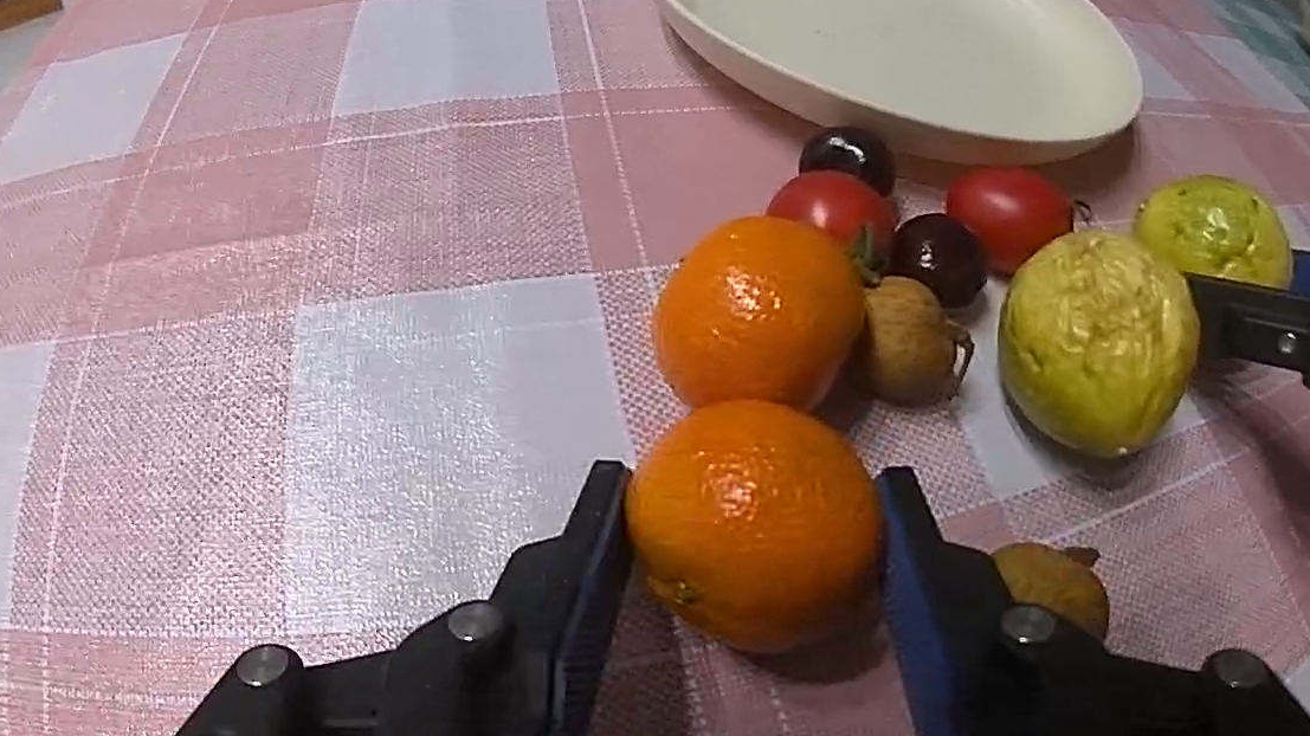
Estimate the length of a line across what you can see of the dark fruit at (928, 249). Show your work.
Physical size ≈ 2.5 cm
Edges: (897, 230), (984, 284)
Size in pixels = √((984 - 897)² + (284 - 230)²) = 102 px
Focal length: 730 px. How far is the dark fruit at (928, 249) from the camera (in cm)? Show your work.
Distance = focal length · physical size / size in pixels = 730 · 2.5 / 102 = 17.9 cm
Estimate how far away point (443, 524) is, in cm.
12.5
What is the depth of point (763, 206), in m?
0.20
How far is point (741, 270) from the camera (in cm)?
12.6
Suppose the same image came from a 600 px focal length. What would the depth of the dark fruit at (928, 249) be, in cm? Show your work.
Distance = focal length · physical size / size in pixels = 600 · 2.5 / 102 = 14.7 cm
